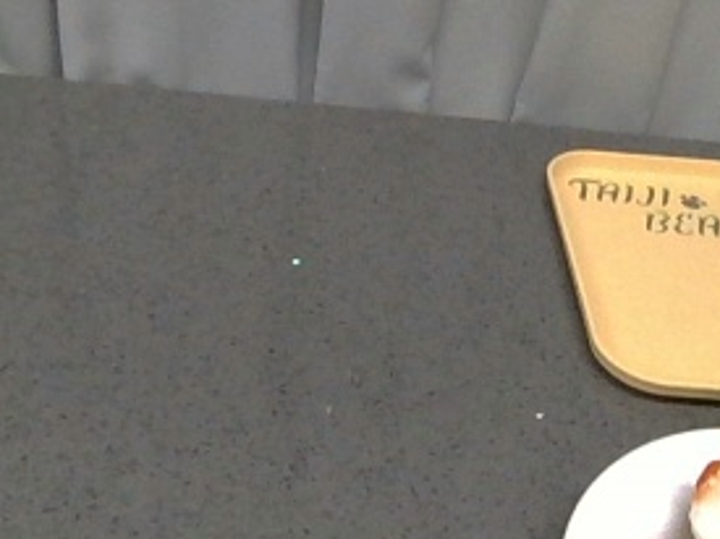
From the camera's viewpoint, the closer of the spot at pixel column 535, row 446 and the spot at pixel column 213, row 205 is the spot at pixel column 535, row 446.
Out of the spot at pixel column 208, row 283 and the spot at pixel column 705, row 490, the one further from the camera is the spot at pixel column 208, row 283.
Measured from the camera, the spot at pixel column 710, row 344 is 55.9 cm away.
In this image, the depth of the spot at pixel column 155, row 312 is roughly 54.1 cm.
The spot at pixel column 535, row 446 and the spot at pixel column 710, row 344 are 13.1 cm apart.
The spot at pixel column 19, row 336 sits 51.4 cm from the camera.
